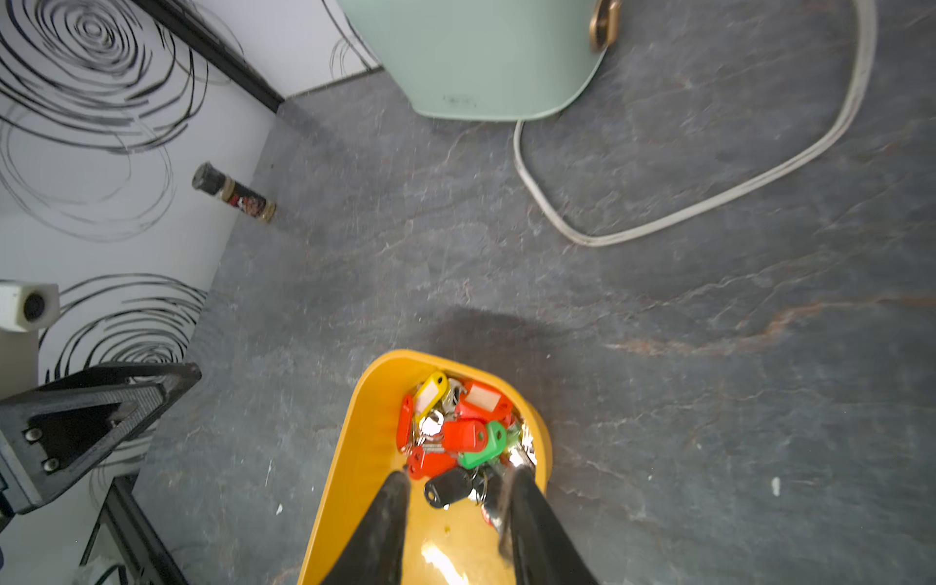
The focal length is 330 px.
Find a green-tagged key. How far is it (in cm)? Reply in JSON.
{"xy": [469, 459], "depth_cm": 25.6}
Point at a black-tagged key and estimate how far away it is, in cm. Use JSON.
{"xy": [446, 488], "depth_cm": 26.4}
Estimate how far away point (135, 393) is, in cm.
23.3
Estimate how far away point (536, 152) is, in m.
0.326
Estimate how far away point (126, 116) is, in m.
0.538
